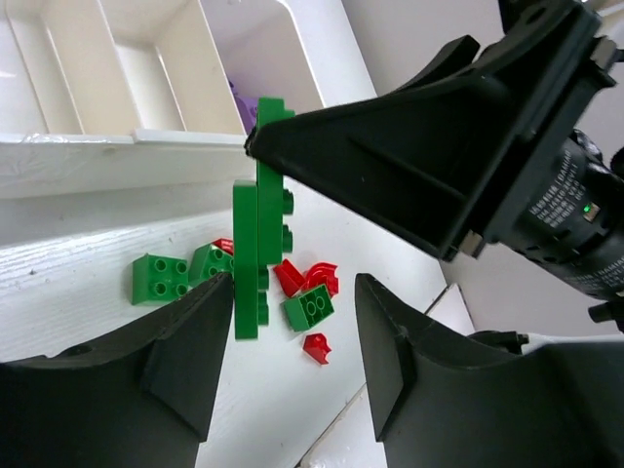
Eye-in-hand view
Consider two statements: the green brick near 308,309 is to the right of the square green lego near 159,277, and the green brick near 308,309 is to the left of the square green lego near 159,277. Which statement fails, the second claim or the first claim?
the second claim

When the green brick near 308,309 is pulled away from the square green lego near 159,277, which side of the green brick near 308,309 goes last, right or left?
left

